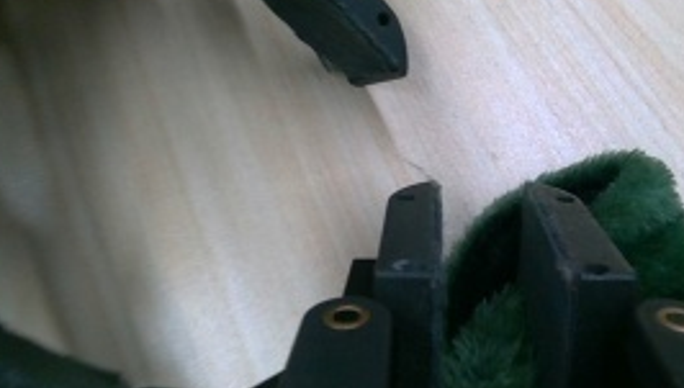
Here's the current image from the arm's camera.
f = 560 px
[request] Next: point (x=384, y=104) or the green cloth at (x=651, y=227), which is closer to the camera?
[reply] The green cloth at (x=651, y=227)
[request] How far back from the lens is point (x=561, y=55)? Round it.
[reply] 13 centimeters
[request] If I'm looking through this camera, how far away is point (x=14, y=19)? Round it.
[reply] 16 centimeters
[request] how far away is point (x=582, y=255) from the camera in this shot
Round it.
[reply] 7 centimeters
[request] Point (x=309, y=3) vs point (x=219, y=140): is the first one farther from the camera?
[reply] No
[request] Does point (x=57, y=111) fall at a range of less than 10 centimeters from the camera?
[reply] No
[request] Point (x=309, y=3) from the green cloth at (x=651, y=227), distance? Round it.
[reply] 8 centimeters
